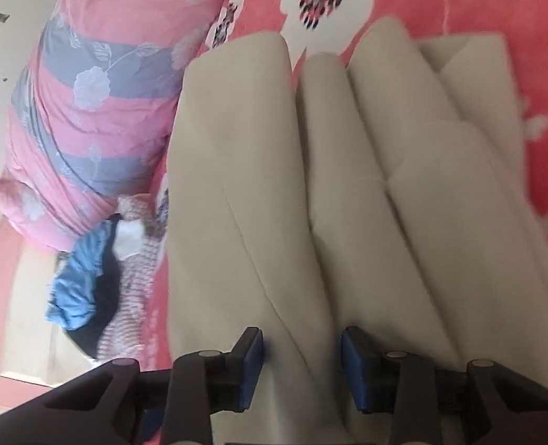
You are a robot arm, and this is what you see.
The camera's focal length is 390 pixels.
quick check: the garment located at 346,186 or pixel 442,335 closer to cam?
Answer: Pixel 442,335
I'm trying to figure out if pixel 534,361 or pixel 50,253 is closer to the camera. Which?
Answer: Pixel 534,361
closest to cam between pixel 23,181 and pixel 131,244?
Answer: Pixel 131,244
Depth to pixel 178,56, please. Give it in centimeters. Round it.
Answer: 90 cm
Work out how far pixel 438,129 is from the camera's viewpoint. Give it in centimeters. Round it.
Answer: 13 cm
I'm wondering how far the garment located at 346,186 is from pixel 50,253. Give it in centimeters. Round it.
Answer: 143 cm
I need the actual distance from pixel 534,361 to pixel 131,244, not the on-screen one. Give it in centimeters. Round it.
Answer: 87 cm
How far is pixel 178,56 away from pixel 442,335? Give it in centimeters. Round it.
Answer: 95 cm
